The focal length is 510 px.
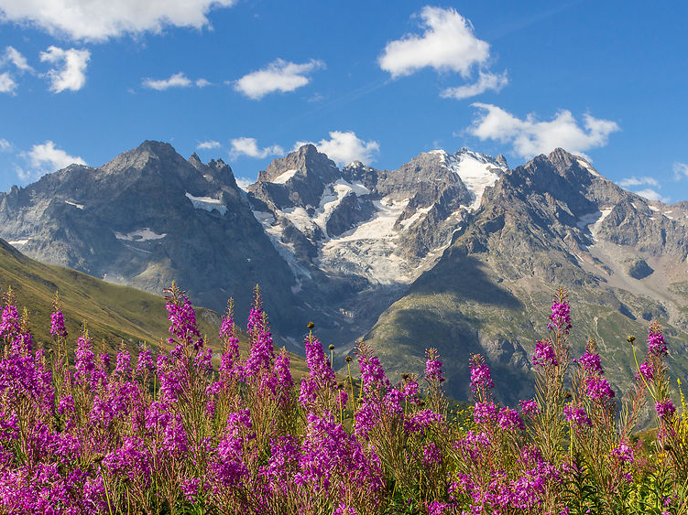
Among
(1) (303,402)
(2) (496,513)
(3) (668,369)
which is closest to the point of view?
(2) (496,513)

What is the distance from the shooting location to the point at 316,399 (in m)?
11.1

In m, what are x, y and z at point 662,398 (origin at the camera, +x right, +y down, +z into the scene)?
(5.61, 2.49, 8.91)

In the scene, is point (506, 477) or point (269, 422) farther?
point (269, 422)

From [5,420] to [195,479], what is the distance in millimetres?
4272

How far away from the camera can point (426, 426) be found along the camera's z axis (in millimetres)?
11569

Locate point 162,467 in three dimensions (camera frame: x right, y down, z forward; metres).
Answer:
(-3.12, 3.64, 8.91)

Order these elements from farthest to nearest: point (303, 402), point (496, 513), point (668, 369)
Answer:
point (303, 402) → point (668, 369) → point (496, 513)

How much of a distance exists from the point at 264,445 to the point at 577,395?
20.6 ft

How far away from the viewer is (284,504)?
7904mm

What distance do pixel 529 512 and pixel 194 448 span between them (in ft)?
19.1

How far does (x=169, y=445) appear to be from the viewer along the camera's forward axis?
356 inches

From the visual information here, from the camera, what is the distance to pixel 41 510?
24.1 feet

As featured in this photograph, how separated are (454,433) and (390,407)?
2575 mm

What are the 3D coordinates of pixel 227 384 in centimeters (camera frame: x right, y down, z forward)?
(-288, 317, 1281)

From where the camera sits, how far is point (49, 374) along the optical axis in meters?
15.0

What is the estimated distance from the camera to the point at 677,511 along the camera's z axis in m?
7.60

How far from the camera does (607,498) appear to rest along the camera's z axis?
27.7ft

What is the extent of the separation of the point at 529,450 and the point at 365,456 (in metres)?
2.86

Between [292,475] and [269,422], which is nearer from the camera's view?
[292,475]

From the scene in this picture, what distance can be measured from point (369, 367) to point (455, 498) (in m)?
3.18

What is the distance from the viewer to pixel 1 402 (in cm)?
1053
